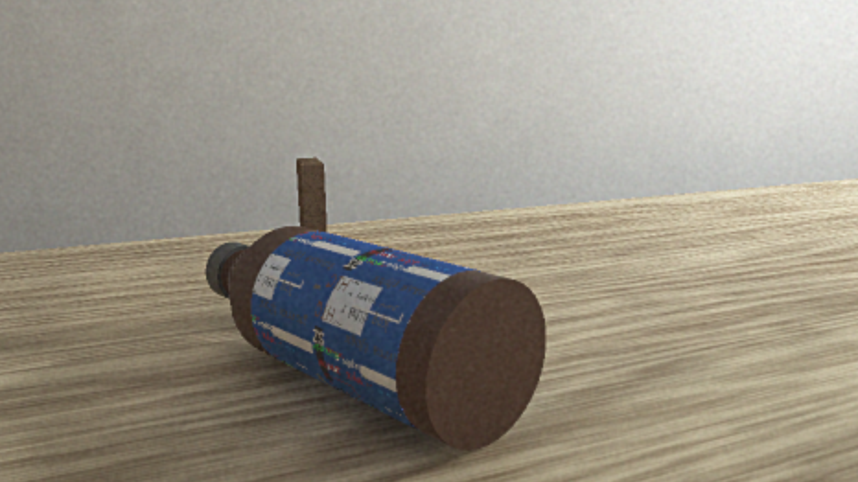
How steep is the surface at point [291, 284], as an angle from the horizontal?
around 56 deg
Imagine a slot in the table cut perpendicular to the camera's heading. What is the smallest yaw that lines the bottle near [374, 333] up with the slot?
around 46 deg
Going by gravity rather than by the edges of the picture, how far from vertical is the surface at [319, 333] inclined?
around 7 deg
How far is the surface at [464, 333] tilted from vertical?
around 0 deg
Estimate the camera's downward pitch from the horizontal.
around 12 deg
